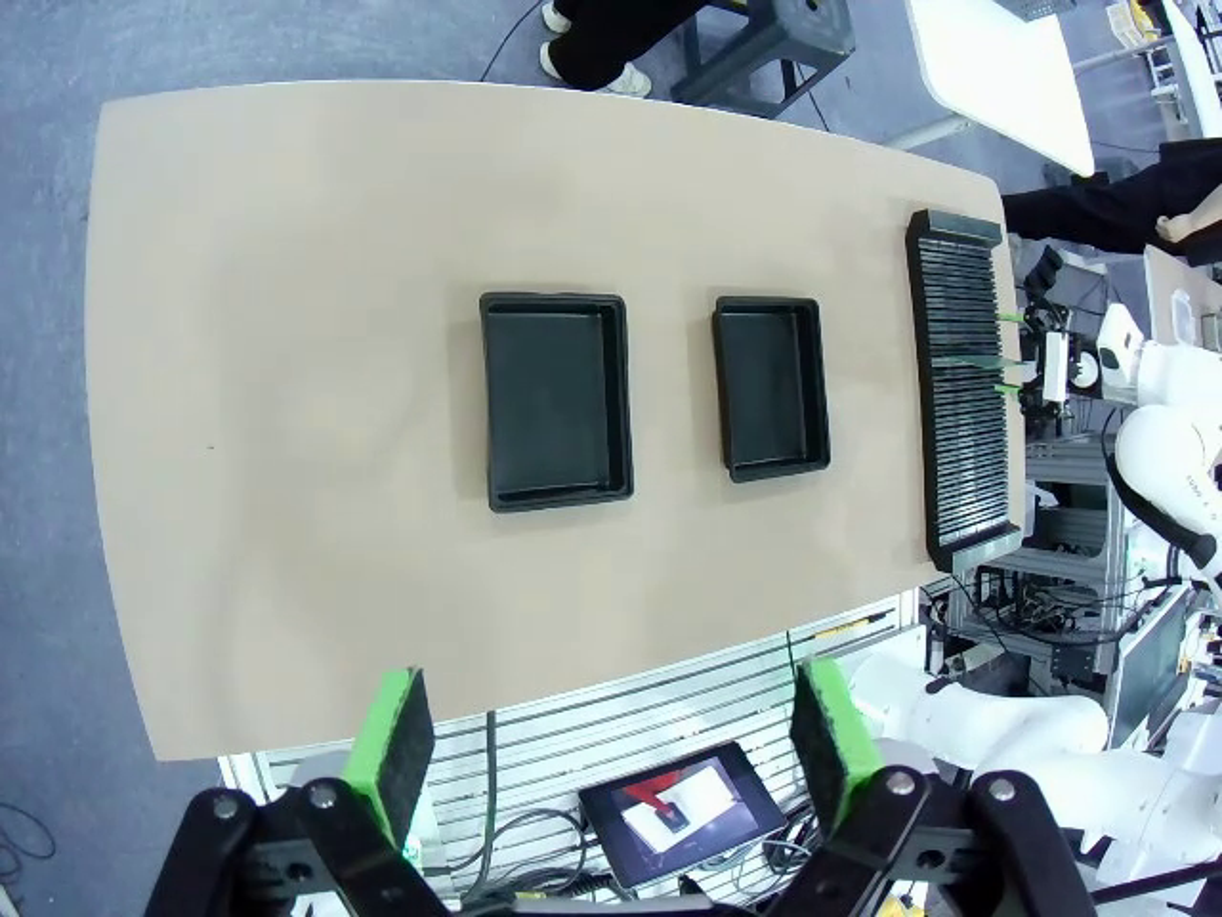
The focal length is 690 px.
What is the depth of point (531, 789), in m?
0.80
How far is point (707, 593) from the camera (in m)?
0.72
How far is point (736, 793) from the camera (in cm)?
84.3
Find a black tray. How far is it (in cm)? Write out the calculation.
Position in the image: (554, 344)
Endpoints: (552, 294), (561, 504)
Size in pixels = √((561 - 552)² + (504 - 294)²) = 210 px
True size ≈ 18.9 cm
Distance from the camera = focal length × true size / size in pixels = 690 × 18.9 / 210 = 62.1 cm
